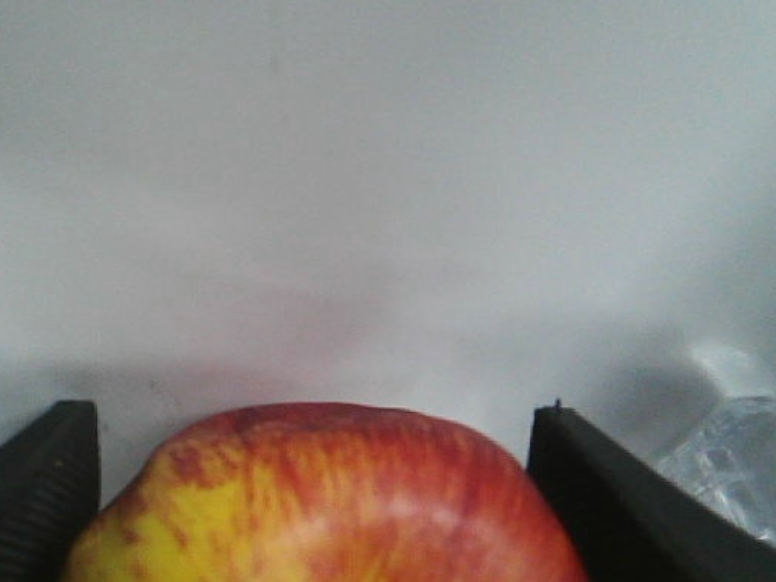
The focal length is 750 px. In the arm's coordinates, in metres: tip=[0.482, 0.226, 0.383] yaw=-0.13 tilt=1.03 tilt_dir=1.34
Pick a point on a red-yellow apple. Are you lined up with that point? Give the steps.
Red-yellow apple: at (330, 544)
Where the gripper would land if it went straight down: (318, 462)
Gap right in the image ~ -0.003 m
Gap up in the image ~ -0.021 m
Image right, in the arm's axes = (cos(yaw), sin(yaw)) = (cos(-0.13), sin(-0.13)) = (0.992, -0.130)
Image up, in the arm's axes = (-sin(yaw), cos(yaw)) = (0.130, 0.992)
Move = gap right * image right + gap up * image up = -0.003 * (0.992, -0.130) + (-0.021) * (0.130, 0.992) = (-0.006, -0.020) m
Target = tip + move = (0.482, 0.226) + (-0.006, -0.020) = (0.476, 0.206) m
Distance to move = sqrt((-0.006)**2 + (-0.020)**2) = 0.021 m
Lined up (within 0.02 m)? 0.021 >= 0.02, so no
